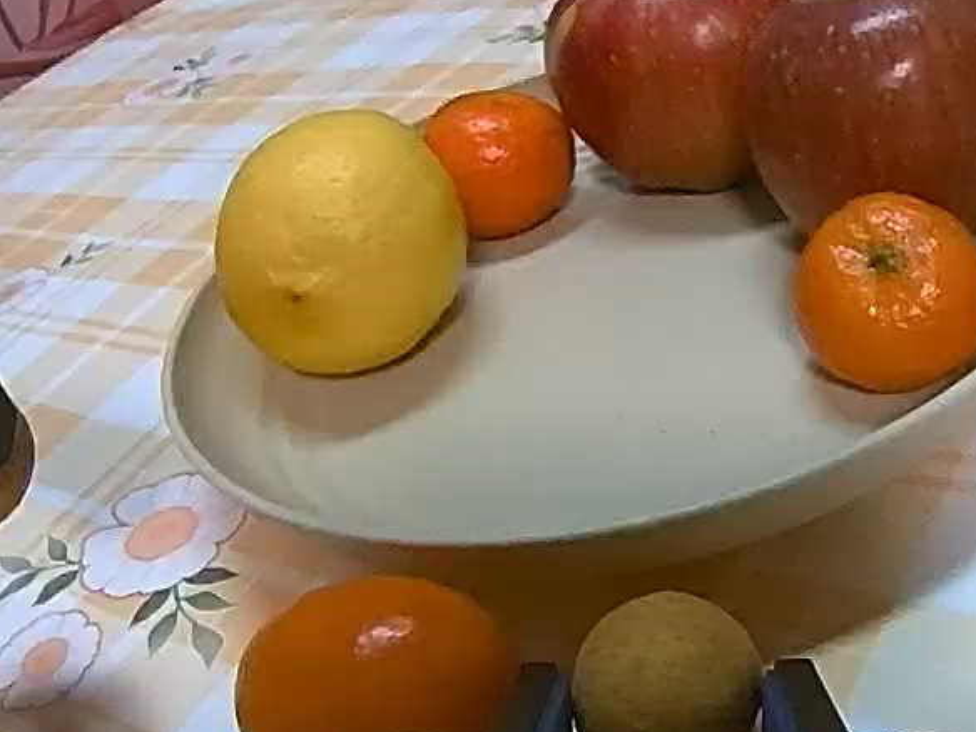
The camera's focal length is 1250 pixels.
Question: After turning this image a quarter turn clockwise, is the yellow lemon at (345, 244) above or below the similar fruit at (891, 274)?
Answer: above

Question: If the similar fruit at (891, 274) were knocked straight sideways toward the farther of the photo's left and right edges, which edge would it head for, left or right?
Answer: left

